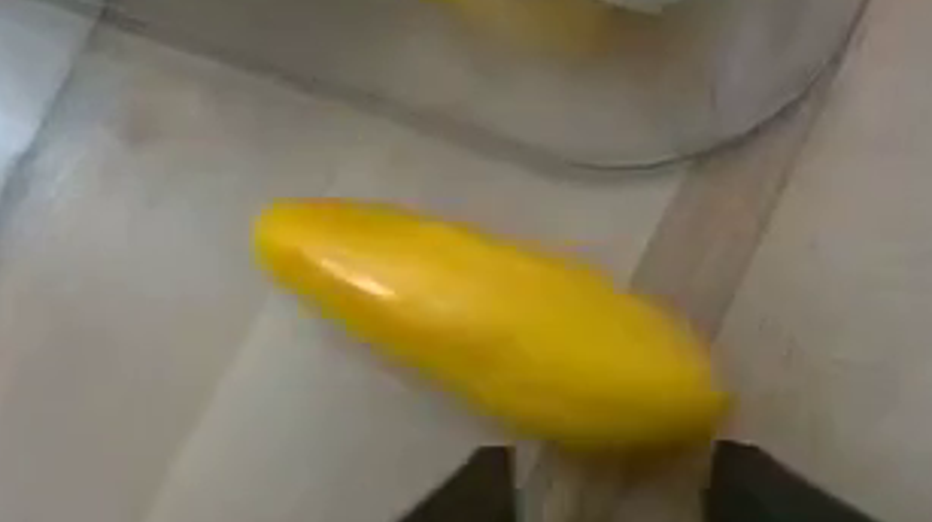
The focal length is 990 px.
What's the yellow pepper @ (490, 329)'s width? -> 2.0 cm wide.
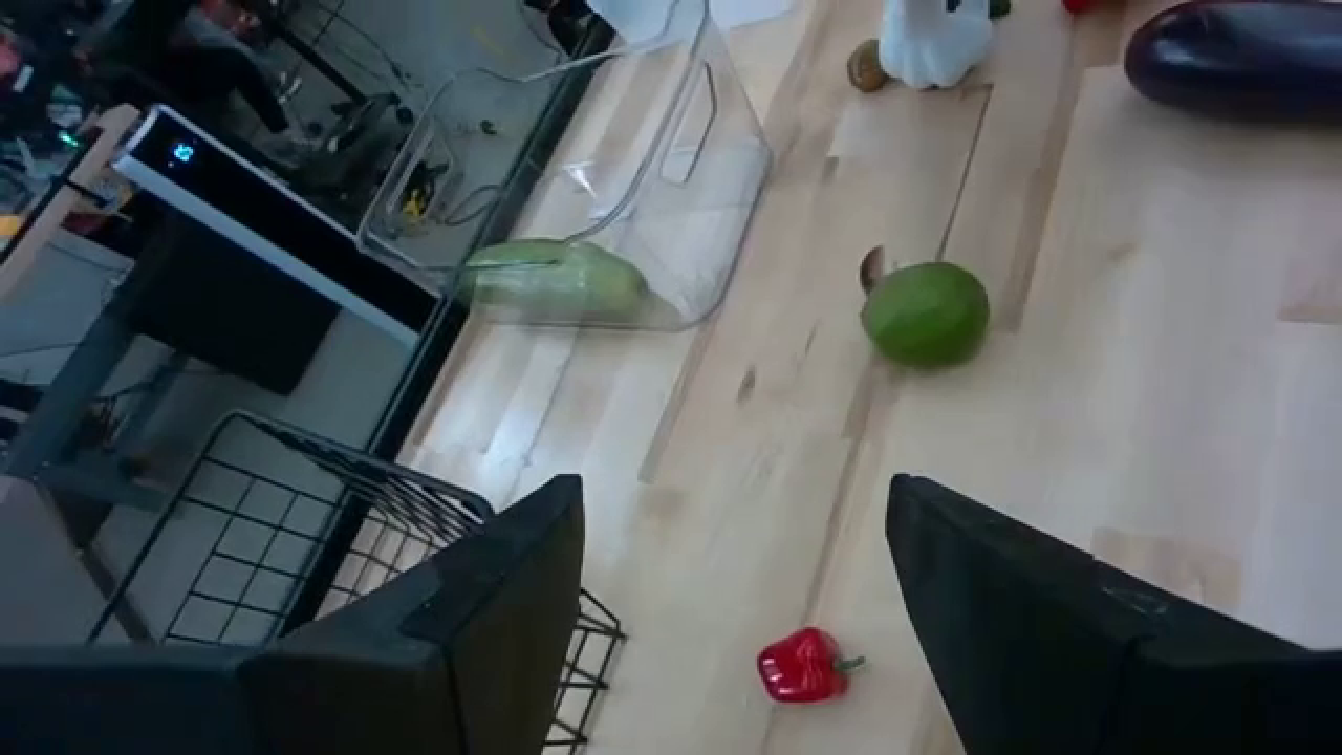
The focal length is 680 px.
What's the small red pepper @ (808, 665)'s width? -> 3.3 cm wide.
